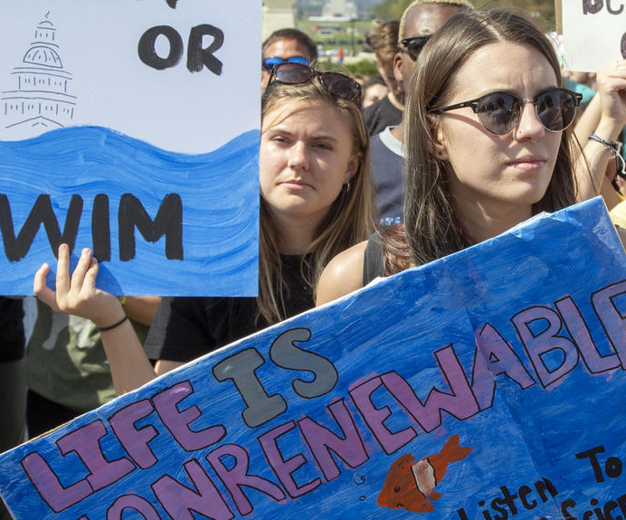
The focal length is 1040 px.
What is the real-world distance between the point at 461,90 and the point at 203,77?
589mm

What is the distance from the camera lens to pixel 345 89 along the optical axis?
8.26ft

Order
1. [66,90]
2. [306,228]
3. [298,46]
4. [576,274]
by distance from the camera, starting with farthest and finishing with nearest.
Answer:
1. [298,46]
2. [306,228]
3. [66,90]
4. [576,274]

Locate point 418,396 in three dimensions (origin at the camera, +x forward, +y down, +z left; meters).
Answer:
(1.58, 0.21, -0.16)

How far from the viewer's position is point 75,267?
203cm

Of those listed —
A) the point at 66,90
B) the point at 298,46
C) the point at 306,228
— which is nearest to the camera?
the point at 66,90

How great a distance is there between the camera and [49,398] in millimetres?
4046

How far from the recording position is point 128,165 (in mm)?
2062

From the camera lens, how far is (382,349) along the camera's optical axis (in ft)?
5.17

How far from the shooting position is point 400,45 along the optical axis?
13.5ft

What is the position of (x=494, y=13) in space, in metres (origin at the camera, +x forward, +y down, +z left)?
(1.76, -0.42, -0.31)

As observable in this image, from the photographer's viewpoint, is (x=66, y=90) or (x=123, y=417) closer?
(x=123, y=417)

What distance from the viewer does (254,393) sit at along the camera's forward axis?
159 centimetres

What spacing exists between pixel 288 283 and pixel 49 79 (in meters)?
0.69

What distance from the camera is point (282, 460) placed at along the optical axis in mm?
1610

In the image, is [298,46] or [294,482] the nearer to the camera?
[294,482]

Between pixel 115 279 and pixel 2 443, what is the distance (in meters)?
1.95

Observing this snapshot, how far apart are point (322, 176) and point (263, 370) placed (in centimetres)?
92

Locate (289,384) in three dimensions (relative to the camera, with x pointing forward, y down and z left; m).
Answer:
(1.59, 0.19, 0.03)

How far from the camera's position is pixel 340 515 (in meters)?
1.62

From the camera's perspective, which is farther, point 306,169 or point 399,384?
point 306,169

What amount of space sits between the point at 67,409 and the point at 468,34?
289 cm

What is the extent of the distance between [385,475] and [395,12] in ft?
248
